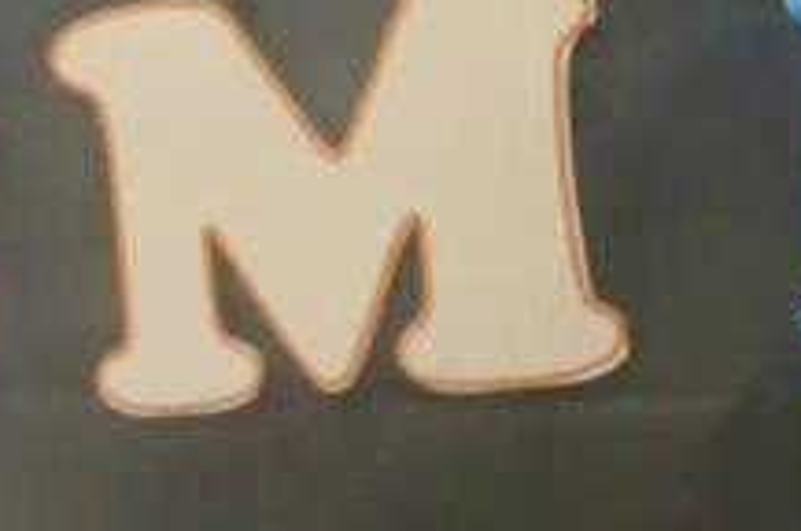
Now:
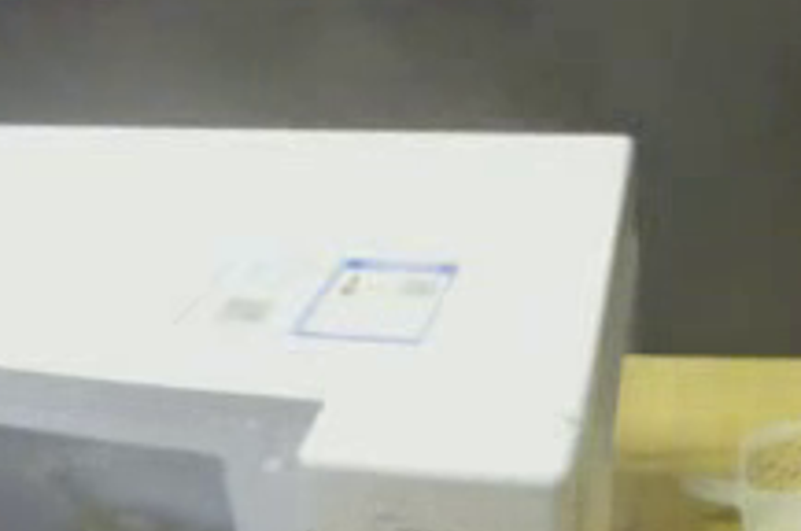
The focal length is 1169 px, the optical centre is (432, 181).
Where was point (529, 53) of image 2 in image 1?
[310, 515]
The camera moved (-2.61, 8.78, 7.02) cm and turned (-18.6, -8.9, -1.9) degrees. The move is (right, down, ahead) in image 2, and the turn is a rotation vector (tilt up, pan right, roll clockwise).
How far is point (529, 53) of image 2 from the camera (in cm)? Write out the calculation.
Same point in image 1: (310, 515)
Lens distortion: too large to triangulate
Depth ≈ 72.5 cm
